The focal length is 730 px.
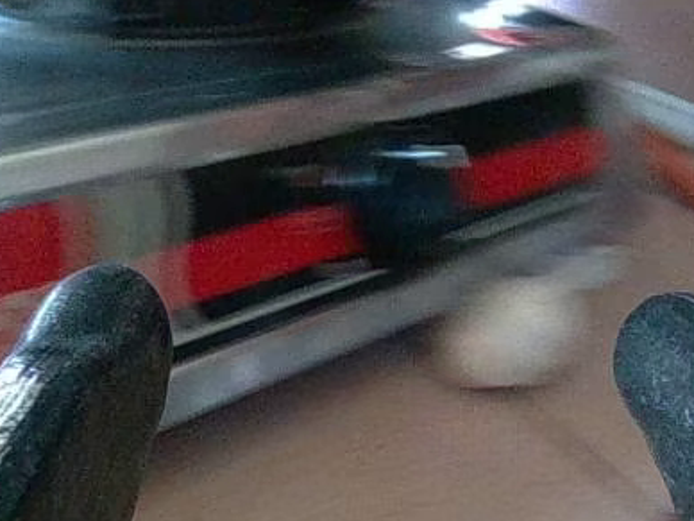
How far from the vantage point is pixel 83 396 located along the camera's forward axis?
7.0cm

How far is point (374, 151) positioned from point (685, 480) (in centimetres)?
15.6

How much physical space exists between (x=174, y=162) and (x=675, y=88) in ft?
1.10

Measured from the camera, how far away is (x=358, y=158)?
0.727 ft

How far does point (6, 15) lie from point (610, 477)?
0.26 meters

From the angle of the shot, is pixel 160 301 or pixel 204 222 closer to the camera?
pixel 160 301

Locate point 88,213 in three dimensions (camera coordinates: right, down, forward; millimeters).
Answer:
(-64, -11, 179)

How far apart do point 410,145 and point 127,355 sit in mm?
164

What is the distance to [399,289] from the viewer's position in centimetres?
24.7

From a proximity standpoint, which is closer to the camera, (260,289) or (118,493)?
(118,493)

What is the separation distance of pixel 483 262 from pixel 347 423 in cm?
7.8

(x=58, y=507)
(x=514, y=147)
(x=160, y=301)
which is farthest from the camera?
(x=514, y=147)

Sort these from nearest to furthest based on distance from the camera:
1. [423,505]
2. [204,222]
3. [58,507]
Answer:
[58,507]
[204,222]
[423,505]

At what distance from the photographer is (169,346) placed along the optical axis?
101 mm

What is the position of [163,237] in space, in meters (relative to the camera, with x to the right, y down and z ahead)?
(-0.048, -0.006, 0.191)

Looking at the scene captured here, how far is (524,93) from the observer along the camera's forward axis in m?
0.26

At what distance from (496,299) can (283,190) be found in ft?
0.34

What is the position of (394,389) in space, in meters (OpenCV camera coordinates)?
(0.017, 0.045, 0.252)

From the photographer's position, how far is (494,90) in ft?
0.81

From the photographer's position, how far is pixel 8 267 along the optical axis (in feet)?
0.56

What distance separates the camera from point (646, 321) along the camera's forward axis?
0.09 metres

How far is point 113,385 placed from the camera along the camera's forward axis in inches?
3.06
